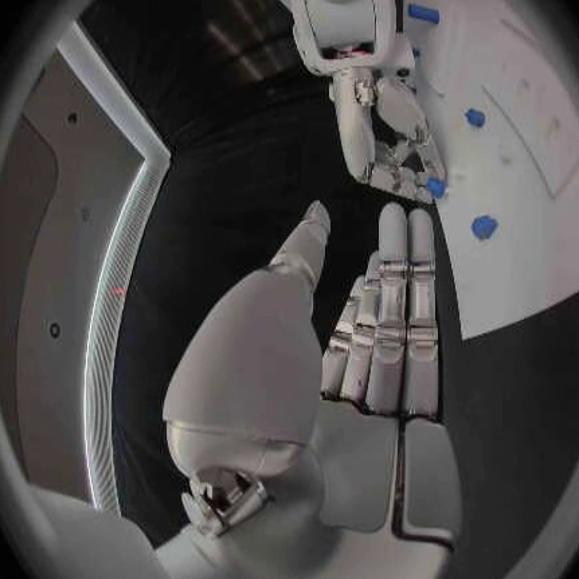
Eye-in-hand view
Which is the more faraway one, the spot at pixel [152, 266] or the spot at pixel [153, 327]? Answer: The spot at pixel [152, 266]
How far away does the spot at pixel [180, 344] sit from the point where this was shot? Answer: About 0.817 m
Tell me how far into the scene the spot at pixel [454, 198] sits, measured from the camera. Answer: About 0.171 m
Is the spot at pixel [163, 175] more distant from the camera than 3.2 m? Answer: No
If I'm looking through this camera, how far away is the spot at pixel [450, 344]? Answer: About 0.197 m
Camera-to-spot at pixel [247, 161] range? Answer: About 1.067 m
